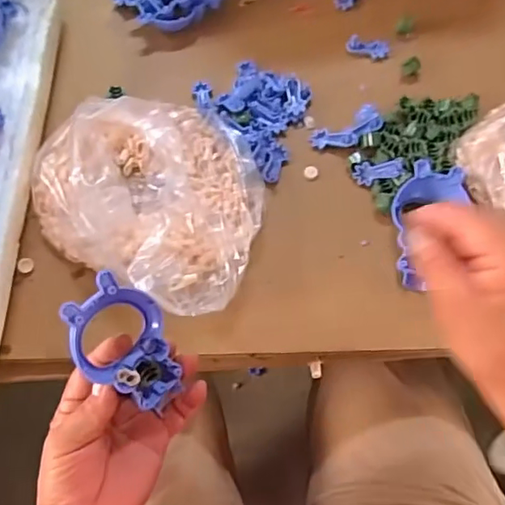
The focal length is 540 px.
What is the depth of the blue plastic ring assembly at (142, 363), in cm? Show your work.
Edges: (63, 303), (160, 411)
Physical size ≈ 9.3 cm
Size in pixels = √((160 − 63)² + (411 − 303)²) = 145 px
Distance from the camera = focal length × physical size ÷ size in pixels = 540 × 9.3 ÷ 145 = 34.6 cm
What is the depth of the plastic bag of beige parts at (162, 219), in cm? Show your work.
Edges: (31, 201), (264, 201)
Physical size ≈ 19.3 cm
Size in pixels = 264 − 31 = 233 px
Distance from the camera = focal length × physical size ÷ size in pixels = 540 × 19.3 ÷ 233 = 44.7 cm
